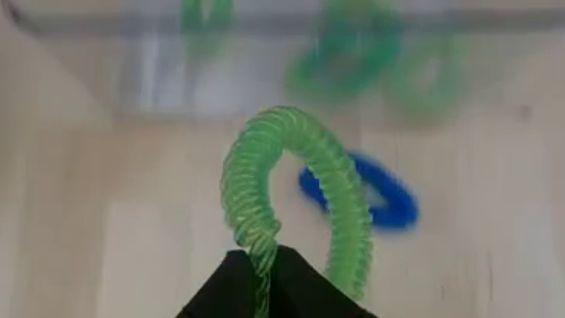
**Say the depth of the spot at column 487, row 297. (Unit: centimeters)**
The spot at column 487, row 297 sits about 25.4 centimeters away.

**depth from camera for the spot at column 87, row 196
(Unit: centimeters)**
Maybe 26.3 centimeters.

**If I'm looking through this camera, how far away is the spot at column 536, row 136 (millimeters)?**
Somewhere near 290 millimeters.

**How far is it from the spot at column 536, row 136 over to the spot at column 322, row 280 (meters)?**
Roughly 0.241 meters in a straight line.

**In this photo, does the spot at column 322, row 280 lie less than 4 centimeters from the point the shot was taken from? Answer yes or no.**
No.

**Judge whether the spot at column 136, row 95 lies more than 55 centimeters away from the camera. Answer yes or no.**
No.

